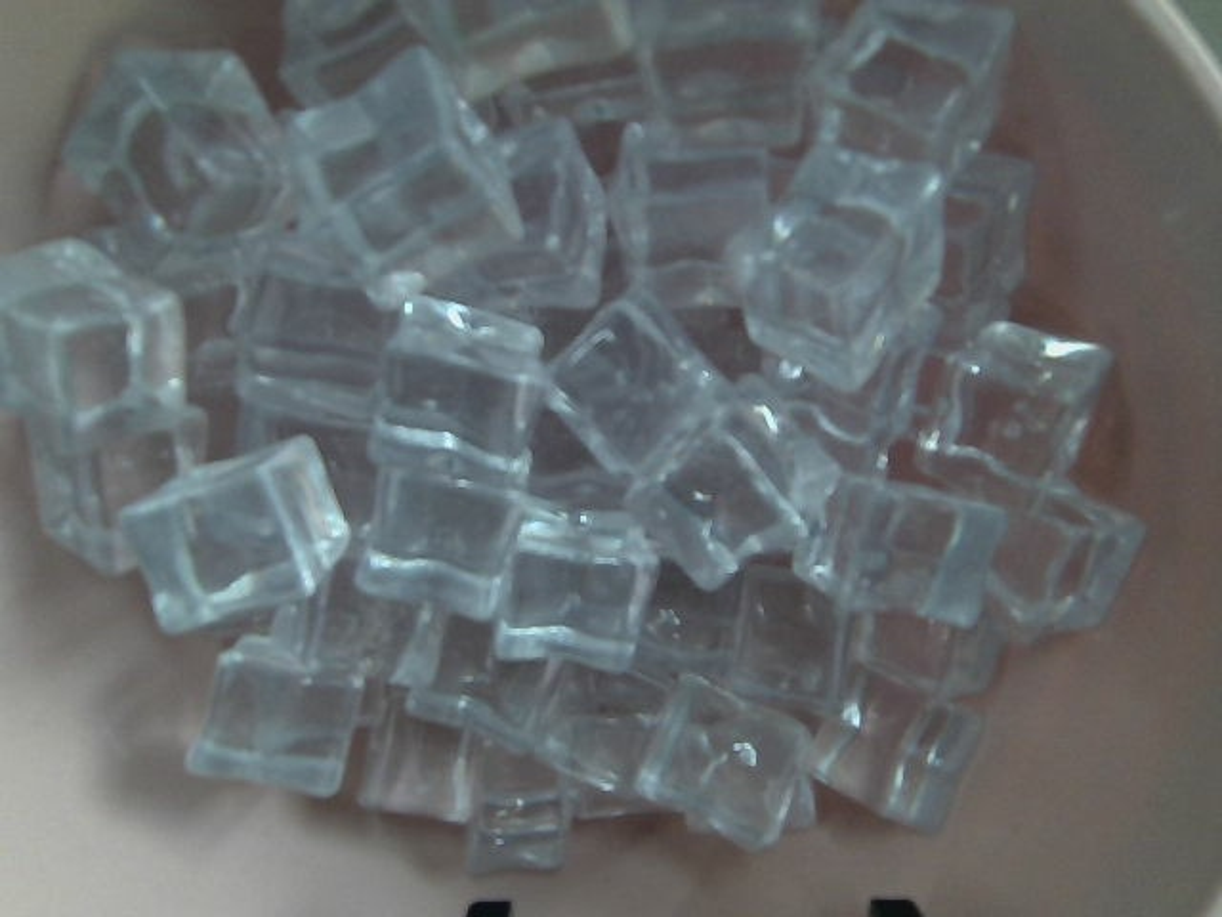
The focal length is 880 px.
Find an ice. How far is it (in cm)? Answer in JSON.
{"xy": [243, 533], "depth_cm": 13.3}
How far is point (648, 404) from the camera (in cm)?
13.8
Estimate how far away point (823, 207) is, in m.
0.125
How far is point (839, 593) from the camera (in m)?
0.144
